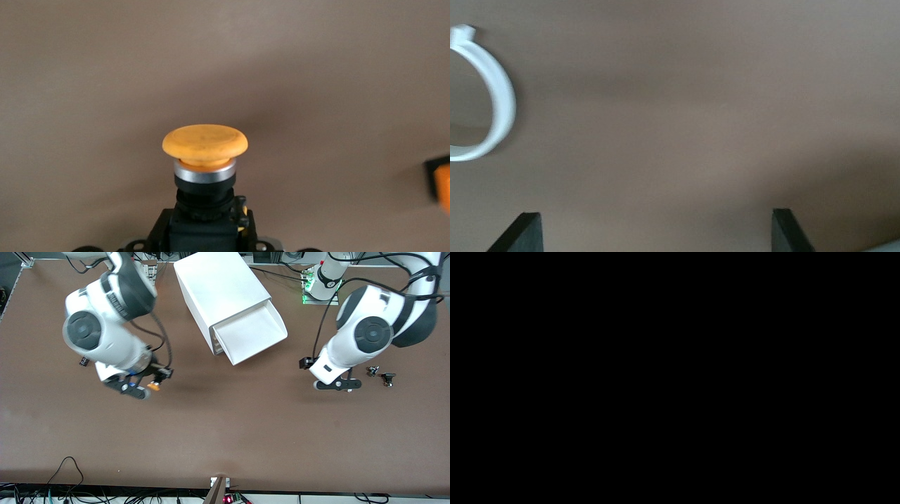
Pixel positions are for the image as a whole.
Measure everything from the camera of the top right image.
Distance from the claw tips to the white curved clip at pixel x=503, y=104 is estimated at 37 cm.
